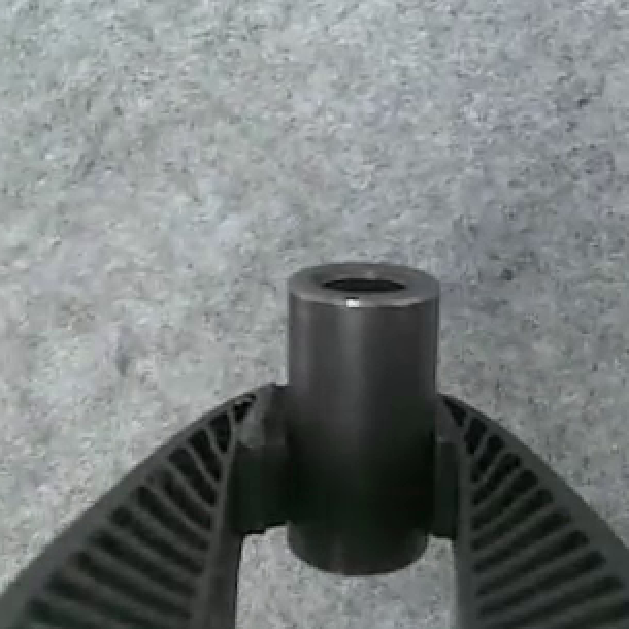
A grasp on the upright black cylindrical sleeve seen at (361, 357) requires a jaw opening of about 2 centimeters.
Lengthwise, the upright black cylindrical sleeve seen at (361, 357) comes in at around 4 centimeters.
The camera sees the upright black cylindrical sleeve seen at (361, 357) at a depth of 12 centimeters.
